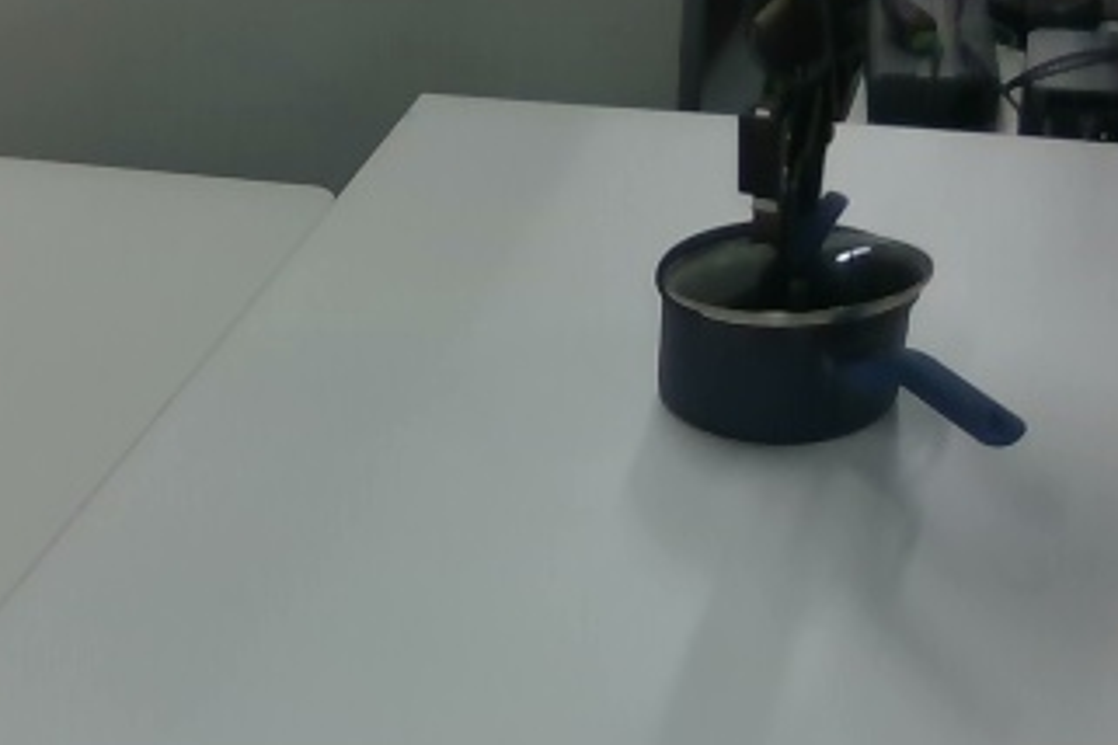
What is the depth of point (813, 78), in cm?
130.2
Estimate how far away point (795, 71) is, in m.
1.275
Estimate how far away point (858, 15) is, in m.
1.264
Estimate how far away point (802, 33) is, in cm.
125.8
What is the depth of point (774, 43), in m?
1.270
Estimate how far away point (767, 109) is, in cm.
127.8
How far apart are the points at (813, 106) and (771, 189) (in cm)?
5.6
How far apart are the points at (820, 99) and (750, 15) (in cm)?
6.8
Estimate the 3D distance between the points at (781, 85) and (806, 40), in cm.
3.2
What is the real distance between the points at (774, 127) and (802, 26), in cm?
5.9
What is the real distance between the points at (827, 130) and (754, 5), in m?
0.120
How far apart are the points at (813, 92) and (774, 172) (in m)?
0.057
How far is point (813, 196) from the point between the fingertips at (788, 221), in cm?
3.1
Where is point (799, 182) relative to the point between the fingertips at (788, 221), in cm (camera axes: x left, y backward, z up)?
-1.0, -1.4, 2.8
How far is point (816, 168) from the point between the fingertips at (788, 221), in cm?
3.9
